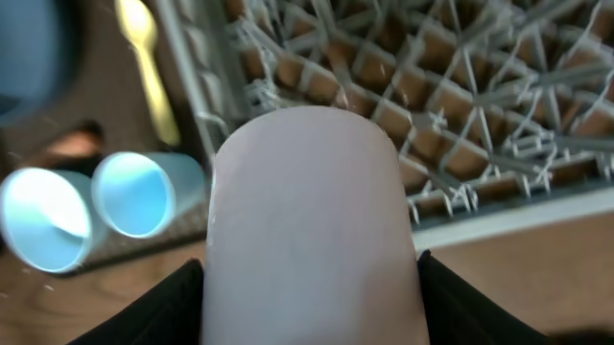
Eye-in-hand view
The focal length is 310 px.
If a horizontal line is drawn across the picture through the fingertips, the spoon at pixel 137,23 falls above it.
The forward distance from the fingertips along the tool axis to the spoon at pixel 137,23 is 29.1 centimetres.
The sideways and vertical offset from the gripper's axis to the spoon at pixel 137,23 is 17.9 centimetres to the left and 7.8 centimetres up.
